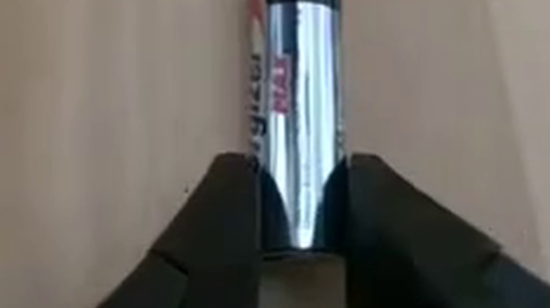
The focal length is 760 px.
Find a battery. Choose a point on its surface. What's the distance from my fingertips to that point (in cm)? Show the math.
Where the fingertips would meet: at (302, 186), depth ≈ 10.9 cm
Battery: at (297, 121), depth ≈ 10.2 cm
Forward = object depth − fingertip depth = 10.2 − 10.9 = -0.7 cm
Right of the fingertips ≈ -0.1 cm
Down from the fingertips ≈ -1.0 cm
Straight-line distance = √(forward² + right² + down²) = √((-0.7)² + (-0.1)² + (-1.0)²) = 1.2 cm
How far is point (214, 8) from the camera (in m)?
0.117
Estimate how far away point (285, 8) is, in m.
0.108
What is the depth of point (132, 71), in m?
0.111
